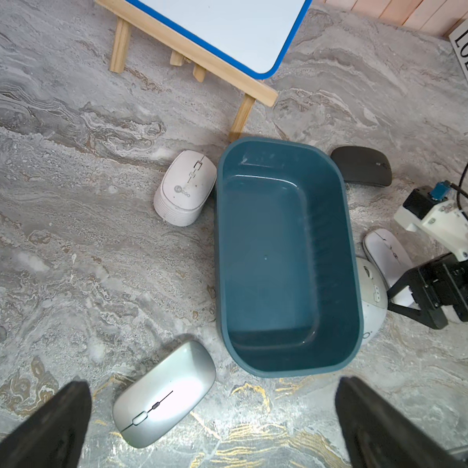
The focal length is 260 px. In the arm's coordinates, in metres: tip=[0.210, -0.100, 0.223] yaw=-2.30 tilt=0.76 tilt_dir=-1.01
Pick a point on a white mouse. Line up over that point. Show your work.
White mouse: at (190, 178)
Spot straight below the gripper: (167, 336)
Offset right in the image ≈ 0.018 m
Offset up in the image ≈ 0.168 m
Image right, in the arm's axes = (cos(yaw), sin(yaw)) = (cos(-2.30), sin(-2.30)) = (-0.666, -0.746)
Image up, in the arm's axes = (-sin(yaw), cos(yaw)) = (0.746, -0.666)
Move = offset right · image right + offset up · image up = 0.018 · (-0.666, -0.746) + 0.168 · (0.746, -0.666) = (0.113, -0.125) m
Goal = tip + move = (0.210, -0.100) + (0.113, -0.125) = (0.323, -0.225) m
Length of the move = √(0.113² + (-0.125)²) = 0.169 m
Lined up already (within 0.02 m)? 0.169 ≥ 0.02, so no
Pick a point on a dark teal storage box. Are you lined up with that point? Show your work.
Dark teal storage box: at (288, 291)
Spot straight below the gripper: (167, 336)
Offset right in the image ≈ 0.152 m
Offset up in the image ≈ 0.047 m
Image right, in the arm's axes = (cos(yaw), sin(yaw)) = (cos(-2.30), sin(-2.30)) = (-0.666, -0.746)
Image up, in the arm's axes = (-sin(yaw), cos(yaw)) = (0.746, -0.666)
Move = offset right · image right + offset up · image up = 0.152 · (-0.666, -0.746) + 0.047 · (0.746, -0.666) = (-0.066, -0.145) m
Goal = tip + move = (0.210, -0.100) + (-0.066, -0.145) = (0.144, -0.245) m
Length of the move = √((-0.066)² + (-0.145)²) = 0.159 m
Lined up (within 0.02 m)? 0.159 ≥ 0.02, so no
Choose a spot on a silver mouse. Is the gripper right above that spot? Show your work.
Silver mouse: at (151, 406)
Spot straight below the gripper: (167, 336)
Offset right in the image ≈ -0.015 m
Offset up in the image ≈ -0.060 m
Image right, in the arm's axes = (cos(yaw), sin(yaw)) = (cos(-2.30), sin(-2.30)) = (-0.666, -0.746)
Image up, in the arm's axes = (-sin(yaw), cos(yaw)) = (0.746, -0.666)
Move = offset right · image right + offset up · image up = -0.015 · (-0.666, -0.746) + (-0.060) · (0.746, -0.666) = (-0.035, 0.051) m
Goal = tip + move = (0.210, -0.100) + (-0.035, 0.051) = (0.175, -0.049) m
Length of the move = √((-0.035)² + 0.051²) = 0.062 m
Lined up (within 0.02 m)? 0.062 ≥ 0.02, so no
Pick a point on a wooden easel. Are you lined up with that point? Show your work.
Wooden easel: at (130, 16)
Spot straight below the gripper: (167, 336)
Offset right in the image ≈ -0.058 m
Offset up in the image ≈ 0.308 m
Image right, in the arm's axes = (cos(yaw), sin(yaw)) = (cos(-2.30), sin(-2.30)) = (-0.666, -0.746)
Image up, in the arm's axes = (-sin(yaw), cos(yaw)) = (0.746, -0.666)
Move = offset right · image right + offset up · image up = -0.058 · (-0.666, -0.746) + 0.308 · (0.746, -0.666) = (0.268, -0.162) m
Goal = tip + move = (0.210, -0.100) + (0.268, -0.162) = (0.478, -0.262) m
Length of the move = √(0.268² + (-0.162)²) = 0.313 m
Lined up (within 0.02 m)? 0.313 ≥ 0.02, so no
